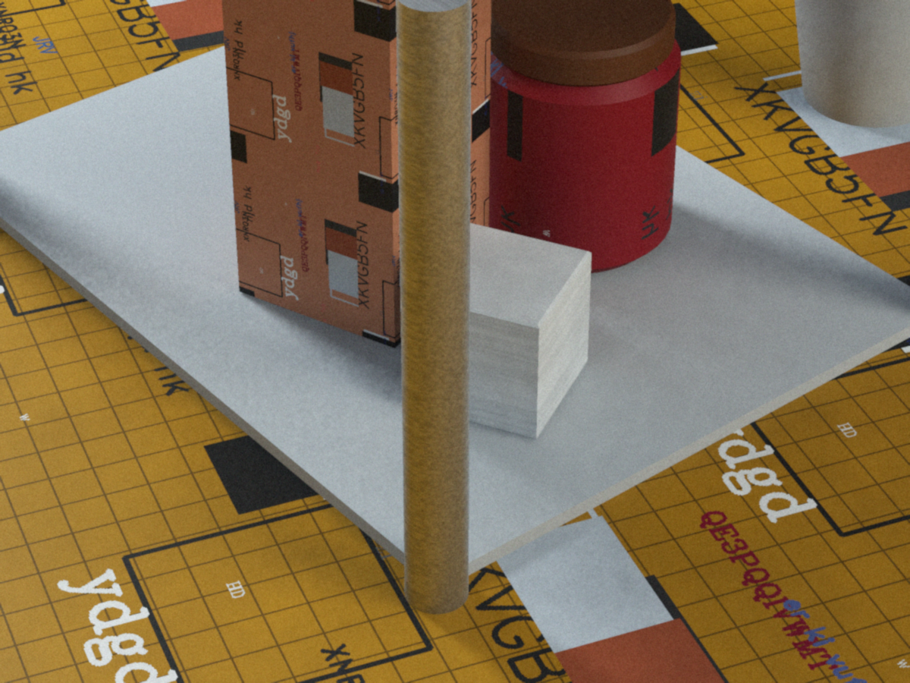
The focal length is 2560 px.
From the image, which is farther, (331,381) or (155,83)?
(155,83)

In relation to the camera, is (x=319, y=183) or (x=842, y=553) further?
(x=319, y=183)

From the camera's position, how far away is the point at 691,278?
1.01 m

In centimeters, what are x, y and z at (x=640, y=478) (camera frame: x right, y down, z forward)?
(6.6, 4.9, 91.4)

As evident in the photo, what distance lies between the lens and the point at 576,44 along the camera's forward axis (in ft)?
3.13

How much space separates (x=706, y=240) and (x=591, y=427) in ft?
0.43

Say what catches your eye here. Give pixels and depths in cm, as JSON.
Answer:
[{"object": "jar", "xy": [584, 124], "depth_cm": 96.3}]

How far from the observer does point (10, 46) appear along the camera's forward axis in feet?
3.83

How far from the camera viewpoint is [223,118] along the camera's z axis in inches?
43.49

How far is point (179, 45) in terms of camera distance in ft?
3.83

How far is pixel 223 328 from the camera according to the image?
38.63 inches

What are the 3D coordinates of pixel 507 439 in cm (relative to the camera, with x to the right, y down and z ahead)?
(1.9, 3.5, 92.6)

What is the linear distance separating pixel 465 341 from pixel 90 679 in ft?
0.55

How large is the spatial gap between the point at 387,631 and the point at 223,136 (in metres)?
0.31

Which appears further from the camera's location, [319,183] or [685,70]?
[685,70]

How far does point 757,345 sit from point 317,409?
0.17 meters

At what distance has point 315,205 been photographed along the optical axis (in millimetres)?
952

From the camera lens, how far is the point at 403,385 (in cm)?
81.1
